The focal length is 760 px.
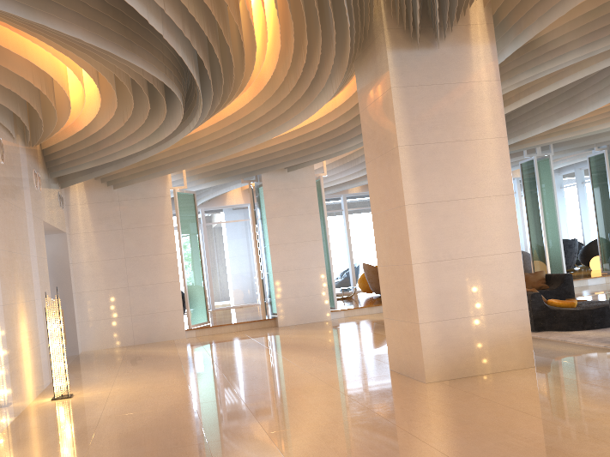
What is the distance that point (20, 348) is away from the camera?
31.0 feet

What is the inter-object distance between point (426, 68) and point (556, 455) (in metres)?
4.60

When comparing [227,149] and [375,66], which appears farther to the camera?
[227,149]

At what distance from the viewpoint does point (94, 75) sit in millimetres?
9557

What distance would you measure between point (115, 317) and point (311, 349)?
6.39 m

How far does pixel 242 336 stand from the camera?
15957mm

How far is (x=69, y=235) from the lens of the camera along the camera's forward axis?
16.7 metres

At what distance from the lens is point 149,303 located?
1704 centimetres

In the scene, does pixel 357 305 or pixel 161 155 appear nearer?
pixel 161 155

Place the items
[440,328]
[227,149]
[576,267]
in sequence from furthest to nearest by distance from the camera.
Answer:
1. [576,267]
2. [227,149]
3. [440,328]

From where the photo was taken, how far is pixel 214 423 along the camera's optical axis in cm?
709

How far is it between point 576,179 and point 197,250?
14.2 m

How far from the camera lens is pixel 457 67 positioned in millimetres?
8199

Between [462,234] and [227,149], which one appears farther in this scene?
[227,149]

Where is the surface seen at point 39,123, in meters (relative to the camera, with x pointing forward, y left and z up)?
(11.63, 4.05, 1.61)

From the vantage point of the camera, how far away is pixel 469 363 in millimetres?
8009

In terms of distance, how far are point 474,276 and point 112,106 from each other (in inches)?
233

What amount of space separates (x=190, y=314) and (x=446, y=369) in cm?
1026

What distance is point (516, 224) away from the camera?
26.9 ft

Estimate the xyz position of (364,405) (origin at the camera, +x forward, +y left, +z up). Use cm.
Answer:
(713, -56, -166)

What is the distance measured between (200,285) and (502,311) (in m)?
10.9

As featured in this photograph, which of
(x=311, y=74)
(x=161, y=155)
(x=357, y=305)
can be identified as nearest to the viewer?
(x=311, y=74)

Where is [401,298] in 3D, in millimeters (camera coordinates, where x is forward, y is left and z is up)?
(8420, -1065, -781)
